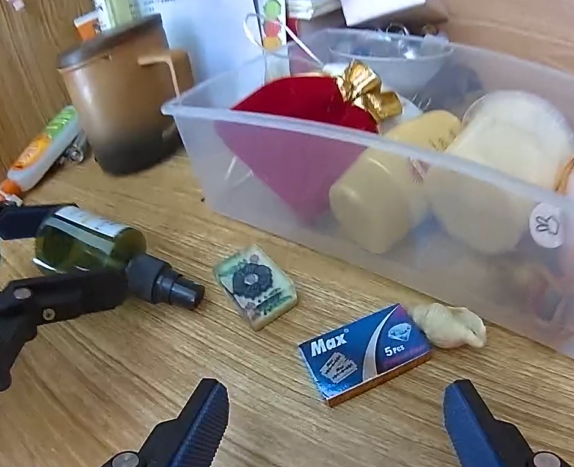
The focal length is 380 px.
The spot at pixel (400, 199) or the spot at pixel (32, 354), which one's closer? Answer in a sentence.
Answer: Depth-wise, of the spot at pixel (32, 354) and the spot at pixel (400, 199), the nearer is the spot at pixel (400, 199).
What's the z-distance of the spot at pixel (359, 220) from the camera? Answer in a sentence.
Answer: From the viewpoint of this photo, the spot at pixel (359, 220) is 0.153 m away.
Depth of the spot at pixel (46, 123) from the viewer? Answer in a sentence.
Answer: The z-distance from the camera to the spot at pixel (46, 123) is 0.355 m.
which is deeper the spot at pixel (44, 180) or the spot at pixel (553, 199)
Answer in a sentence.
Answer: Comparing the spot at pixel (553, 199) and the spot at pixel (44, 180), the more distant object is the spot at pixel (44, 180).
